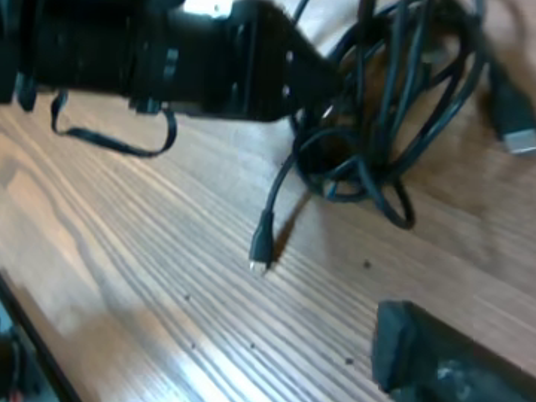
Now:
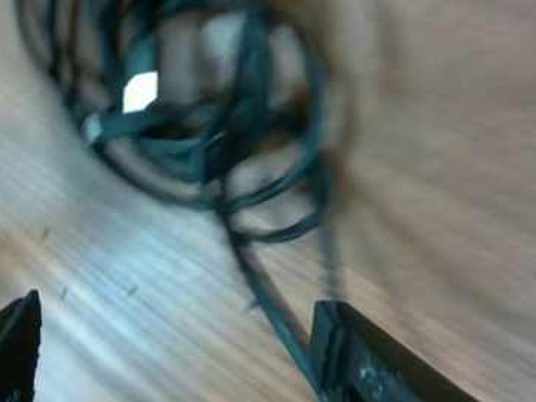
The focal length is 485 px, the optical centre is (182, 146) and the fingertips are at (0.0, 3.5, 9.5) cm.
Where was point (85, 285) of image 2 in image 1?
[210, 341]
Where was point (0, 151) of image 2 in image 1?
[163, 234]
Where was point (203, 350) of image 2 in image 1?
out of view
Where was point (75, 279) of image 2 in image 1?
[203, 336]
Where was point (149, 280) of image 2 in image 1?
[266, 339]
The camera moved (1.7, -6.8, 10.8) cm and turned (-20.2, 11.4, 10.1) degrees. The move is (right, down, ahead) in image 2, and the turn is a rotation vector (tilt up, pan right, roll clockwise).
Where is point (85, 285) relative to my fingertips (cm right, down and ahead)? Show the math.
In image 1: (210, 341)
Lens distortion: small
With the camera's turn undone = (210, 341) rotated by (20.2, -11.4, -10.1) degrees = (131, 162)
Parallax in y = 162 − 285 = -123 px
Pixels from centre = 162 − 146 = 16 px
Depth = (focal length × move down − pixels from centre × move ahead) / parallax = (485 × (-6.8) − 16 × 10.8) / (-123) = (-3298 − 172.8) / (-123) = -3470.8 / (-123) = 28.2 cm
Right of the camera = (x − centre x) × depth / focal length = (85 − 182) × 28.2 / 485 = -5.6 cm
Down from the camera = (y − centre y) × depth / focal length = (285 − 146) × 28.2 / 485 = 8.1 cm
From the fingertips = (right, down, depth) − fingertips = (-5.6, 8.1, 28.2) − (0.0, 3.5, 9.5) = (-5.6, 4.6, 18.7) cm
Between the fingers? no
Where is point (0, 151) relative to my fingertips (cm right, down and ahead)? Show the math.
In image 1: (163, 234)
Lens distortion: small
With the camera's turn undone = (163, 234) rotated by (20.2, -11.4, -10.1) degrees = (65, 72)
Parallax in y = 72 − 151 = -79 px
Pixels from centre = 72 − 146 = -74 px
Depth = (focal length × move down − pixels from centre × move ahead) / parallax = (485 × (-6.8) − (-74) × 10.8) / (-79) = (-3298 − (-799.2)) / (-79) = -2498.8 / (-79) = 31.6 cm
Right of the camera = (x − centre x) × depth / focal length = (0 − 182) × 31.6 / 485 = -11.9 cm
Down from the camera = (y − centre y) × depth / focal length = (151 − 146) × 31.6 / 485 = 0.3 cm
From the fingertips = (right, down, depth) − fingertips = (-11.9, 0.3, 31.6) − (0.0, 3.5, 9.5) = (-11.9, -3.2, 22.1) cm
Between the fingers? no
